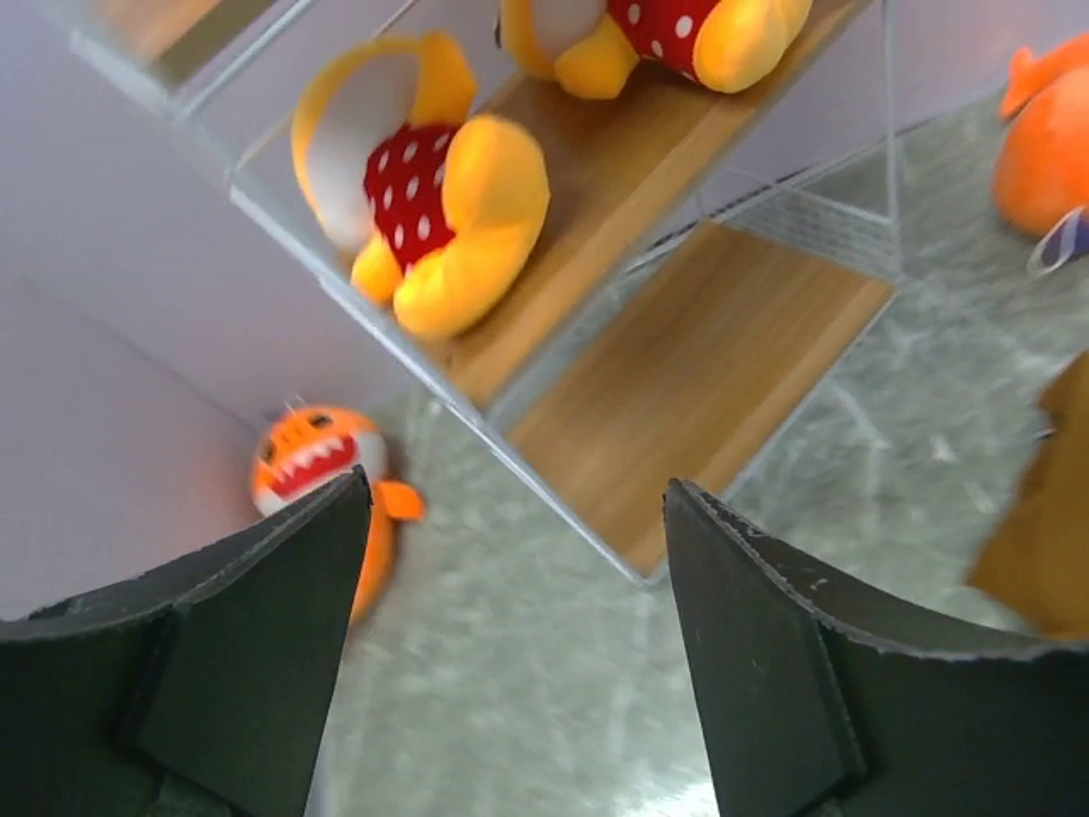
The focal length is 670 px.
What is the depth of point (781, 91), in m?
0.314
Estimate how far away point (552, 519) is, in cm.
54.1
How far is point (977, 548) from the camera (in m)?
0.402
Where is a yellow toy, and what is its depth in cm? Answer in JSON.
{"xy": [426, 191], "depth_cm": 29.0}
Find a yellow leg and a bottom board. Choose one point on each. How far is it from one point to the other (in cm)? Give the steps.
Yellow leg: at (596, 68), depth ≈ 32.6 cm
Bottom board: at (705, 365), depth ≈ 53.9 cm
Gap across the image ≈ 16.8 cm
Depth gap = 53.9 - 32.6 = 21.3 cm
Total distance = √(gap across the image² + depth gap²) = √(16.8² + 21.3²) = 27.1 cm
